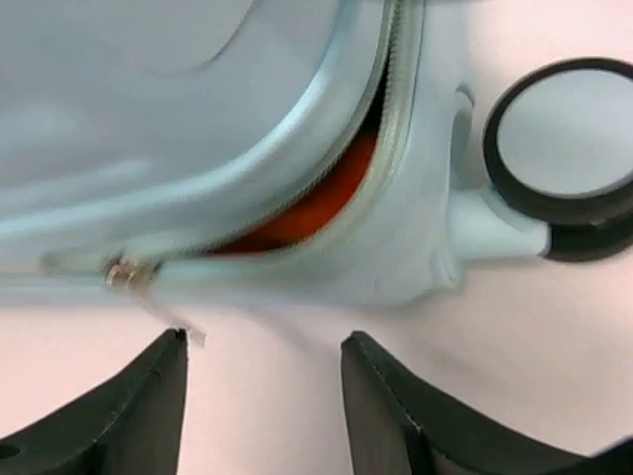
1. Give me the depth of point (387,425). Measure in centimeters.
It's 9.5 centimetres away.
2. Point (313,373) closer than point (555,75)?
No.
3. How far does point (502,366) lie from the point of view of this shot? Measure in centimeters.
Maybe 22.2 centimetres.
